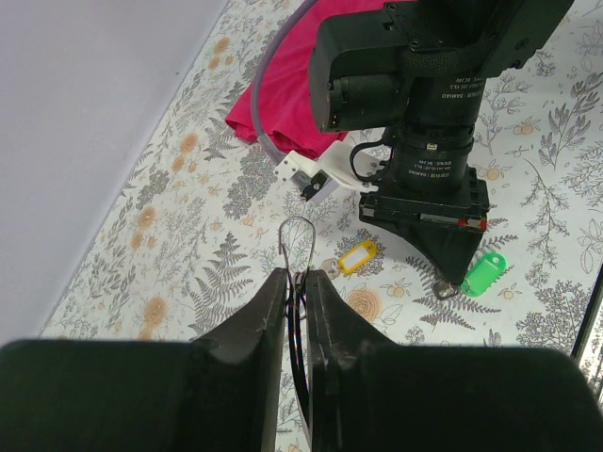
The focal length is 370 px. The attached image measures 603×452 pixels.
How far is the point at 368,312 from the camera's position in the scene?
38.4 centimetres

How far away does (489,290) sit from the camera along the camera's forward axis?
0.338m

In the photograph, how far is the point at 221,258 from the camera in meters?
0.506

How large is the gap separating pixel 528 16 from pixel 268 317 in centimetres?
19.3

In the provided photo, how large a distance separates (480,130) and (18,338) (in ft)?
2.639

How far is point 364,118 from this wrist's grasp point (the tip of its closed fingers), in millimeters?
132

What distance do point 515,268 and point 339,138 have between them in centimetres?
25.6

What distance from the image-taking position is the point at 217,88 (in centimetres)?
65.2

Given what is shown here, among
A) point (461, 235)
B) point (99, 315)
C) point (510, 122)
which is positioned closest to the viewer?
point (461, 235)

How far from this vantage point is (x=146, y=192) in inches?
25.30

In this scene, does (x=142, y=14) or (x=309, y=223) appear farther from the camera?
(x=142, y=14)

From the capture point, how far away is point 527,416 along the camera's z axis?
2.9cm

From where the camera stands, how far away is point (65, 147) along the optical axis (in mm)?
618

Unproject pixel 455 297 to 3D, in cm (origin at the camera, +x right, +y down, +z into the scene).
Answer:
(14.5, 6.3, 34.9)

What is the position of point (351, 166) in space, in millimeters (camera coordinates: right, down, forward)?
(40, -54, 304)

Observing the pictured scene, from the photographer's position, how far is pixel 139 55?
26.32 inches

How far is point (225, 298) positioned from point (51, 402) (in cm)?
46.1

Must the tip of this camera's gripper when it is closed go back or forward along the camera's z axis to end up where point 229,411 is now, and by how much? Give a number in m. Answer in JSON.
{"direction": "back", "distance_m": 0.108}

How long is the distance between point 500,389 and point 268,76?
588mm

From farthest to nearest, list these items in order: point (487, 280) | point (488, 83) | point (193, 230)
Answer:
point (193, 230) → point (488, 83) → point (487, 280)

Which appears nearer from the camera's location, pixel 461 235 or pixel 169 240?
pixel 461 235

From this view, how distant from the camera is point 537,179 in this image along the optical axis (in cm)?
35.2

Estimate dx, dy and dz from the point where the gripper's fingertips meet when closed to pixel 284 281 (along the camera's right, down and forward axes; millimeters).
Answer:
(-3, -2, -27)

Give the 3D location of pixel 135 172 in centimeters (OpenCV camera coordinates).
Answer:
(-31.5, -10.9, 68.0)

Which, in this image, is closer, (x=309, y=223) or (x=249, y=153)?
(x=309, y=223)

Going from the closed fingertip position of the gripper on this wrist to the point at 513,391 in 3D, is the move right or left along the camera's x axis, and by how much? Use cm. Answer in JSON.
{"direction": "right", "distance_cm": 2.2}

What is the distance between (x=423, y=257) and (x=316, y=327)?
0.315 metres
